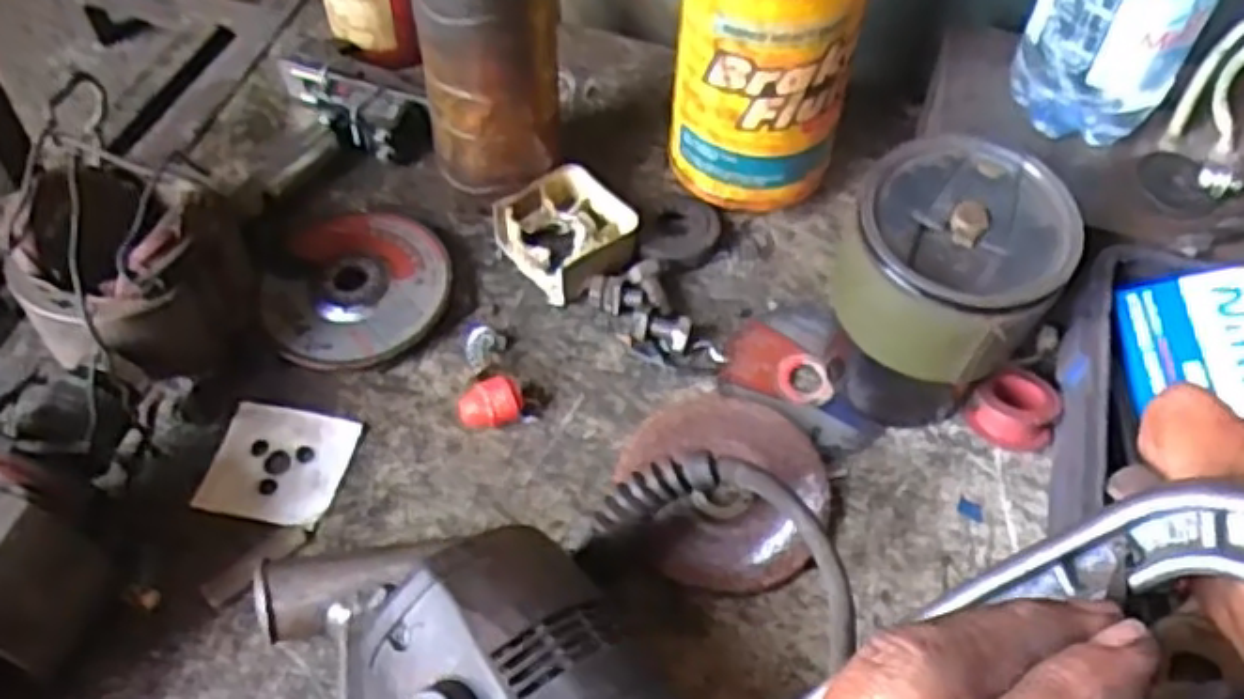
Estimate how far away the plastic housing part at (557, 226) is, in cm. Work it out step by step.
Edge pixels: (520, 272), (625, 201)
Physical span ≈ 6.4 cm
Span in the image = √((625 − 520)² + (272 − 201)²) = 127 px
Focal length ≈ 1080 px
Distance from the camera = focal length × physical span / span in the image = 1080 × 6.4 / 127 = 54.4 cm
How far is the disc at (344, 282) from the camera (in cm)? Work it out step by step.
Edge pixels: (260, 290), (451, 290)
Physical span ≈ 9.4 cm
Span in the image = 451 − 260 = 191 px
Distance from the camera = focal length × physical span / span in the image = 1080 × 9.4 / 191 = 53.2 cm
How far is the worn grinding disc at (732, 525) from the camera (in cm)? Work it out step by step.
Edge pixels: (612, 480), (829, 480)
Physical span ≈ 9.5 cm
Span in the image = 829 − 612 = 217 px
Distance from the camera = focal length × physical span / span in the image = 1080 × 9.5 / 217 = 47.3 cm
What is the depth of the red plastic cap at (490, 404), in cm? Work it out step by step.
Edge pixels: (457, 402), (524, 402)
Physical span ≈ 3.1 cm
Span in the image = 524 − 457 = 67 px
Distance from the camera = focal length × physical span / span in the image = 1080 × 3.1 / 67 = 50.0 cm
